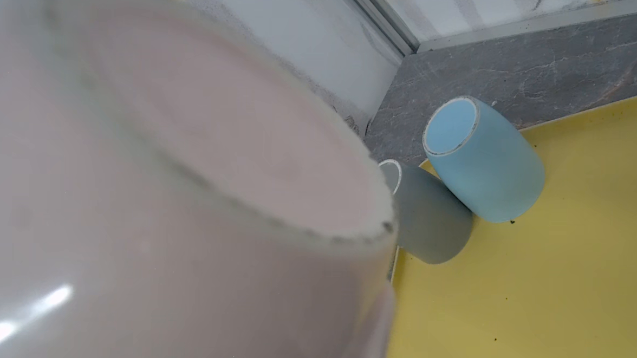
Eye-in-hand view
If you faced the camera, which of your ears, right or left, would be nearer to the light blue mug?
left
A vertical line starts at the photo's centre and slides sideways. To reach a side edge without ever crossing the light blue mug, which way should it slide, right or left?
left
